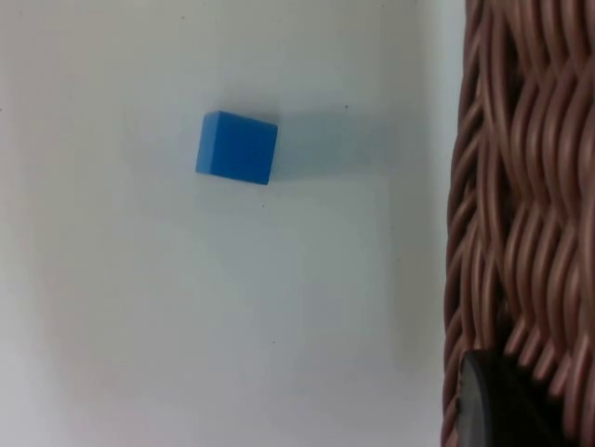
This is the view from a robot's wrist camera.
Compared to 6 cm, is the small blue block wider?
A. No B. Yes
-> A.
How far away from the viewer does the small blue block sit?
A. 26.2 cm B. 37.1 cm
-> A.
